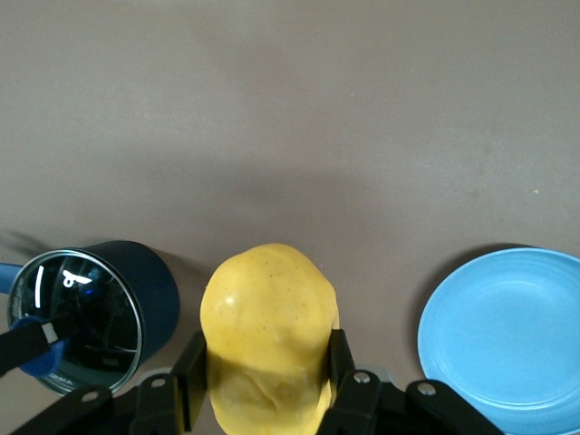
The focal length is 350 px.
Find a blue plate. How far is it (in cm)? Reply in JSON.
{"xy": [500, 323], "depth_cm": 36.1}
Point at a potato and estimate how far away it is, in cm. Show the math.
Pixel: (268, 313)
Edge pixels: (206, 339), (328, 339)
Size in the image = 328 - 206 = 122 px
Physical size ~ 4.8 cm
Distance from the camera = focal length * physical size / size in the image = 350 * 4.8 / 122 = 13.8 cm
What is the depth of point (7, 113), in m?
0.470
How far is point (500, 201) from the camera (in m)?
0.355
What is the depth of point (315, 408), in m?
0.136
